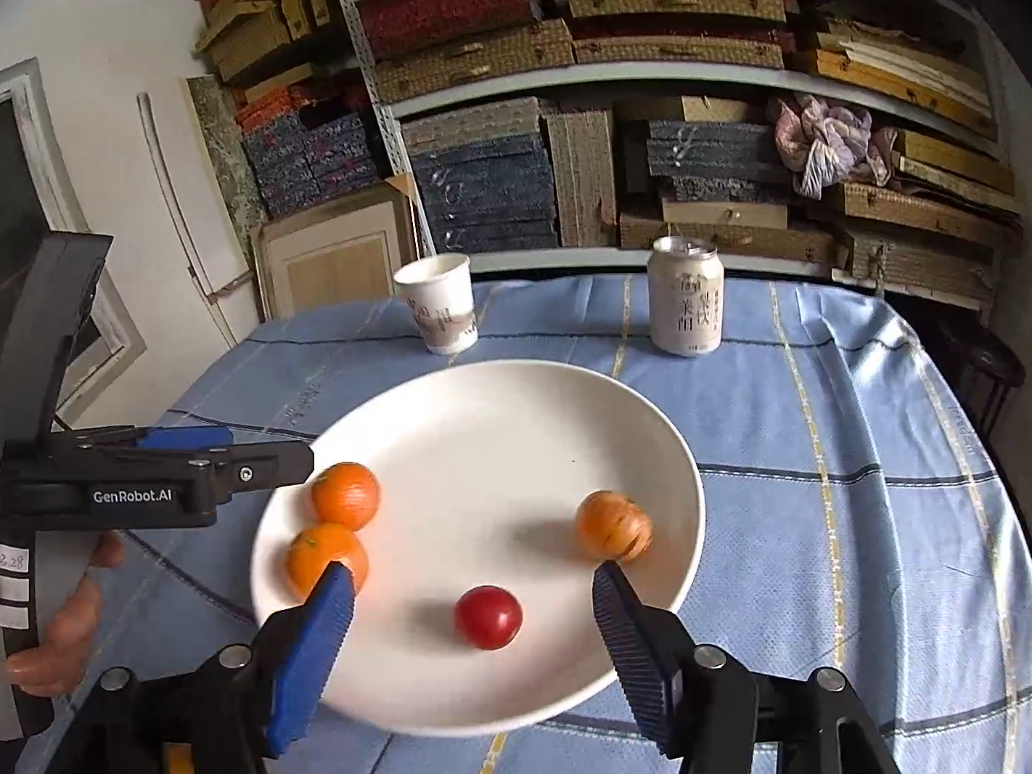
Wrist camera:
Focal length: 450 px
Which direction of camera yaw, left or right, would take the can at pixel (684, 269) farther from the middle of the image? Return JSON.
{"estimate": "left"}
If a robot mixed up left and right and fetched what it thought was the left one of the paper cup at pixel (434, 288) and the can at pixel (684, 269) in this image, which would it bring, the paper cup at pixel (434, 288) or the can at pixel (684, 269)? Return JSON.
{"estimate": "the can"}
